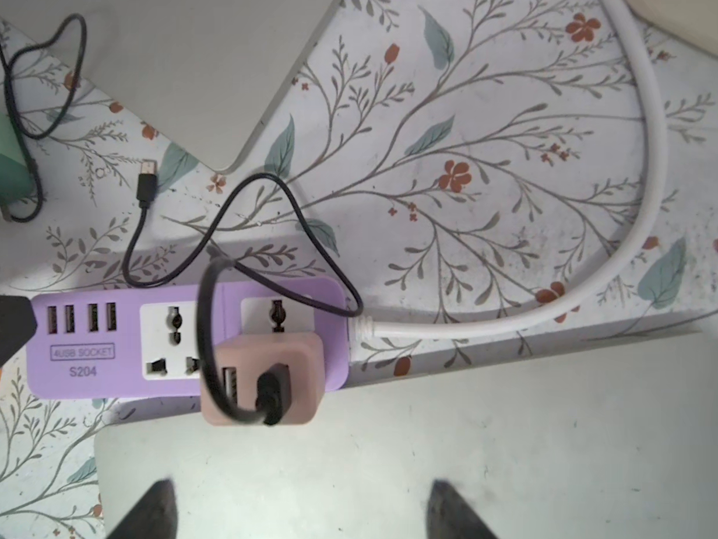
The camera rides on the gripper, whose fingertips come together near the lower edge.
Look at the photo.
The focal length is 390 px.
**What side-to-side motion aligns the claw with the purple power strip near x=87, y=362 in mm?**
107 mm to the left

**Distance from the jaw tips to the silver laptop near x=207, y=17 along the approach axis in mm?**
~180 mm

**I need to line up with the silver laptop near x=207, y=17. How far sideways in mm?**
52 mm to the left

**In the gripper frame, how far must I translate up or down so I'm aligned with the silver laptop near x=207, y=17 in mm?**
113 mm up

**From the tips of the fingers, how far forward along the approach axis is the purple power strip near x=87, y=362 in mm?**
~92 mm

